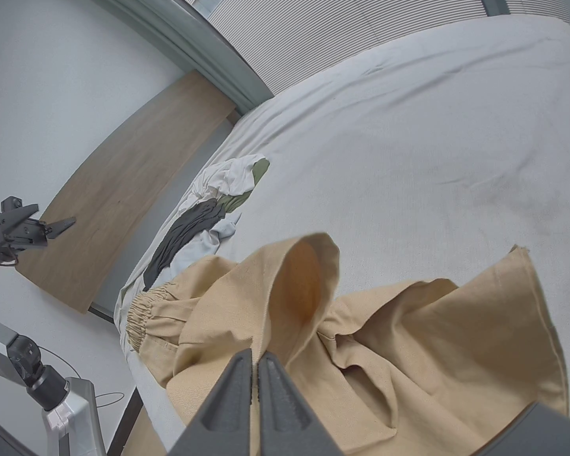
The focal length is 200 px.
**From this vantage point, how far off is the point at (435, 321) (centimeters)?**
about 12.8 cm

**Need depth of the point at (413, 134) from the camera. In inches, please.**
about 10.9 in

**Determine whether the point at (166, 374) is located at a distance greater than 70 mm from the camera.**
yes

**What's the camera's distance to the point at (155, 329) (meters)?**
about 0.170 m

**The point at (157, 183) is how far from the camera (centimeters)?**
about 88.2 cm

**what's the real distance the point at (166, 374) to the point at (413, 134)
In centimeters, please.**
about 45.0 cm

